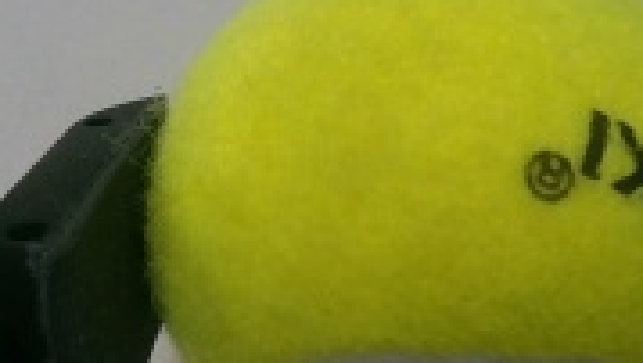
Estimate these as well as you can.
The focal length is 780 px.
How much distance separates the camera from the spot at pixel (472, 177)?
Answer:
74 millimeters.
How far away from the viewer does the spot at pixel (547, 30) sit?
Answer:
79 millimeters.
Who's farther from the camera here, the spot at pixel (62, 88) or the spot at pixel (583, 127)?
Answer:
The spot at pixel (62, 88).
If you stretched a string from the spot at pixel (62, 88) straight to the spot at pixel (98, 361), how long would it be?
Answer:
72 millimeters.
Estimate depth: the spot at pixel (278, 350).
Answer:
79 millimeters.
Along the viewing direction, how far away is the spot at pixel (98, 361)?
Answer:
85 millimeters.
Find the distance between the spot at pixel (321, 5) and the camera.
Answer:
84 millimeters.
